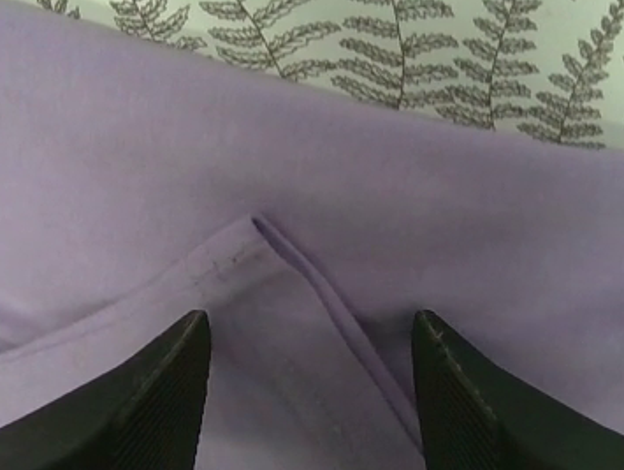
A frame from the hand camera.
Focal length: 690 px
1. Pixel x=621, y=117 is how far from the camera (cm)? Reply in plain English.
Looking through the camera, pixel x=621, y=117 is about 13 cm away.
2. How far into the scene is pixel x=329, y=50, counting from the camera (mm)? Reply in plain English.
The estimated depth of pixel x=329, y=50 from the camera is 145 mm.
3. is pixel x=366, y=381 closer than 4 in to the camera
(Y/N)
N.
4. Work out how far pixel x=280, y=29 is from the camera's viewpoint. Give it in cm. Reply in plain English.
In this image, the depth of pixel x=280, y=29 is roughly 15 cm.
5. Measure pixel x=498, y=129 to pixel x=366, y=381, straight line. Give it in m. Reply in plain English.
The vector from pixel x=498, y=129 to pixel x=366, y=381 has a length of 0.06 m.
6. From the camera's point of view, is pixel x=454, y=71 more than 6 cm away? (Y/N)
Y.
